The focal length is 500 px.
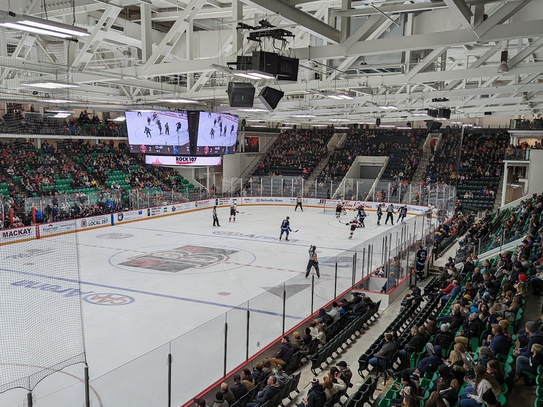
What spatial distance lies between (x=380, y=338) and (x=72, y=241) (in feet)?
49.4

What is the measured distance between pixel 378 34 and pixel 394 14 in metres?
0.44

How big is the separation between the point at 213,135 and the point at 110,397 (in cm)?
1720

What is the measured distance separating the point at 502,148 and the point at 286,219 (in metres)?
23.3

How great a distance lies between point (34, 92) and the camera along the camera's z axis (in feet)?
50.6

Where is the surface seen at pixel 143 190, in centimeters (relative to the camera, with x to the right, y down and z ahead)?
(-695, -68, 2675)

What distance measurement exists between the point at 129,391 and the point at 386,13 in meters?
6.13

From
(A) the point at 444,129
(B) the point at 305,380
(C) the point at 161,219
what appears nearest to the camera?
(B) the point at 305,380

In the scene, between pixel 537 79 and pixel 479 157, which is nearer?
pixel 537 79

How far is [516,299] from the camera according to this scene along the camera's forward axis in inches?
318

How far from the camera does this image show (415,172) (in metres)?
37.9

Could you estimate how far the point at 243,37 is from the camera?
9.69 metres

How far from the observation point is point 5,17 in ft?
19.1

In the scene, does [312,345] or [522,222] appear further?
[522,222]

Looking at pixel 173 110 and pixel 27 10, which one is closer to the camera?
pixel 27 10

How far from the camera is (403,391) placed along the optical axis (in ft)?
19.5

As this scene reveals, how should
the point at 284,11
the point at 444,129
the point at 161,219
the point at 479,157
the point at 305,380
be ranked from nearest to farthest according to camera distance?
the point at 284,11, the point at 305,380, the point at 161,219, the point at 479,157, the point at 444,129

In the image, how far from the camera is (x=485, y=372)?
556 centimetres

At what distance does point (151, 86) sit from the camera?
16190 millimetres

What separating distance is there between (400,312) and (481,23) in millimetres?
6101

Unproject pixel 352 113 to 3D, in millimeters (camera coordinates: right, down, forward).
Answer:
(4405, -4920, 27120)

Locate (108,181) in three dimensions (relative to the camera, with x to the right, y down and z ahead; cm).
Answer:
(-951, -126, 2888)

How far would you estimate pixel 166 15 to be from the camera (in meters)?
12.0
